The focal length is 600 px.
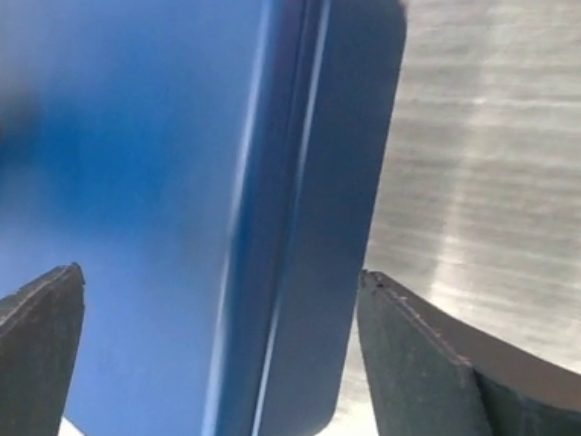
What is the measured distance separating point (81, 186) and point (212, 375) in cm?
8.3

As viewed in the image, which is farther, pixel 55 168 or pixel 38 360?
pixel 55 168

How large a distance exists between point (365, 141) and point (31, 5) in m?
0.135

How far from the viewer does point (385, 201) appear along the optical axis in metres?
0.218

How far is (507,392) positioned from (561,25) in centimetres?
14.2

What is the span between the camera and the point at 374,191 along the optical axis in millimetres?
218

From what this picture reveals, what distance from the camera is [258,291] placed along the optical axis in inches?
6.81

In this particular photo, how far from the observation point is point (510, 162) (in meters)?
0.193

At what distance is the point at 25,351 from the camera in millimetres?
104

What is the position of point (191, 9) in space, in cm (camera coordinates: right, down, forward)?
(-2.8, -5.9, 16.6)

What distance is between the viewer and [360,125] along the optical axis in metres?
0.198

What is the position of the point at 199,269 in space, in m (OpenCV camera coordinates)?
(-0.027, 0.015, 0.172)

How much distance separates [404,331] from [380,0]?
12.2 centimetres

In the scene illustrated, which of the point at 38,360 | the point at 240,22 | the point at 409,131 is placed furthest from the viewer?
the point at 409,131

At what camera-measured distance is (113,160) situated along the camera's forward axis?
0.629ft

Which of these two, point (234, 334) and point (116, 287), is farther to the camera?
point (116, 287)

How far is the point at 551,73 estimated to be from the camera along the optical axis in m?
0.185

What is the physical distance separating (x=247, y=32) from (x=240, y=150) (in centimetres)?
3.2

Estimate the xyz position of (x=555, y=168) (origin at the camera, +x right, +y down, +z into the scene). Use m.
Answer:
(0.079, -0.015, 0.186)

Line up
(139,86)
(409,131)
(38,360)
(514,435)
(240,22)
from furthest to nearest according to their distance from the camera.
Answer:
(409,131) → (139,86) → (240,22) → (38,360) → (514,435)

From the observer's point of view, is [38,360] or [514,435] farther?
[38,360]

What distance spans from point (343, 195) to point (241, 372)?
0.218ft

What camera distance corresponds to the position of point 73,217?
0.209 meters
